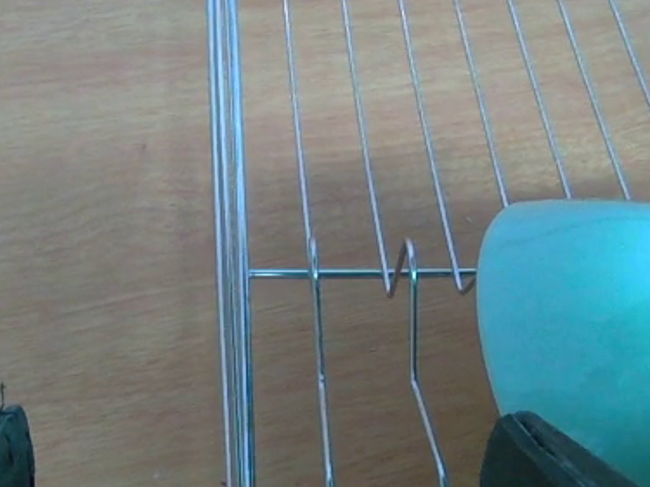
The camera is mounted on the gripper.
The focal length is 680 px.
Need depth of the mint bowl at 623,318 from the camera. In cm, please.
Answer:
The camera sees the mint bowl at 623,318 at a depth of 19.1 cm.
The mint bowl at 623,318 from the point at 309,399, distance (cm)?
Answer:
In the real scene, the mint bowl at 623,318 and the point at 309,399 are separated by 12.8 cm, point to point.
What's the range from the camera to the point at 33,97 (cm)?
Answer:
From the lens, the point at 33,97 is about 29.9 cm away.
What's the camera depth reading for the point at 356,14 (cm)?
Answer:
The depth of the point at 356,14 is 36.3 cm.
